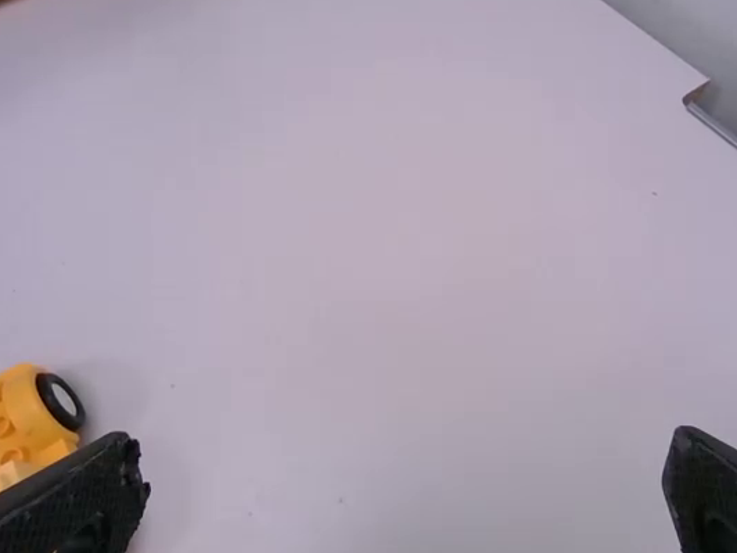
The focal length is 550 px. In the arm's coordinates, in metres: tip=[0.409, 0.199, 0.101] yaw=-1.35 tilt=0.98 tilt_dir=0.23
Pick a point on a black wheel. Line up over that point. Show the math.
Black wheel: pixel (60, 398)
Where the gripper would land: (407, 526)
Offset right in the picture ≈ -0.145 m
Offset up in the picture ≈ 0.047 m
Picture right, in the arm's axes = (cos(yaw), sin(yaw)) = (cos(-1.35), sin(-1.35)) = (0.219, -0.976)
Picture up, in the arm's axes = (-sin(yaw), cos(yaw)) = (0.976, 0.219)
Move = offset right × picture right + offset up × picture up = -0.145 × (0.219, -0.976) + 0.047 × (0.976, 0.219) = (0.014, 0.152) m
New position = tip + move = (0.409, 0.199) + (0.014, 0.152) = (0.423, 0.351) m
Length of the move = √(0.014² + 0.152²) = 0.153 m
Lined up before the move (within 0.02 m)? 0.153 ≥ 0.02, so no
